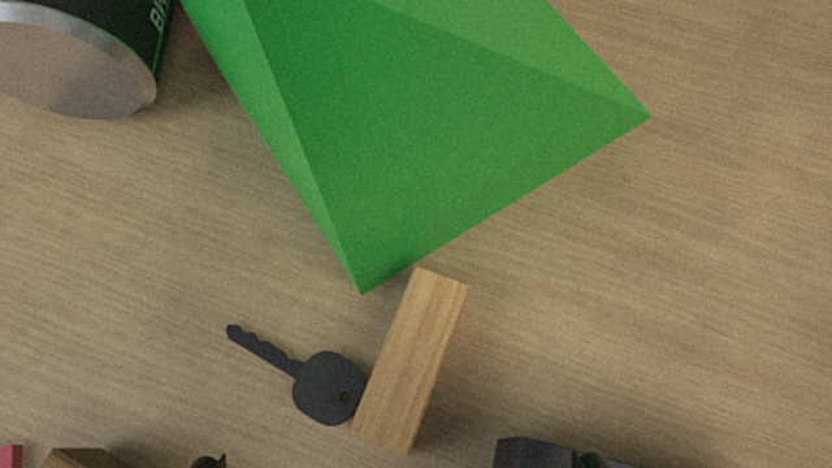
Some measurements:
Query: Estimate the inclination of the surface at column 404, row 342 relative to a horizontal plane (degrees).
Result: 0
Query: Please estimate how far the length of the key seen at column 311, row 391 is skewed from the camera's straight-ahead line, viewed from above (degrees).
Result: 59
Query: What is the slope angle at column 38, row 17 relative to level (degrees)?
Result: 49
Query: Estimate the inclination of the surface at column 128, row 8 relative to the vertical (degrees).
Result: 25
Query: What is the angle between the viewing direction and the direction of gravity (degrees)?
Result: 20
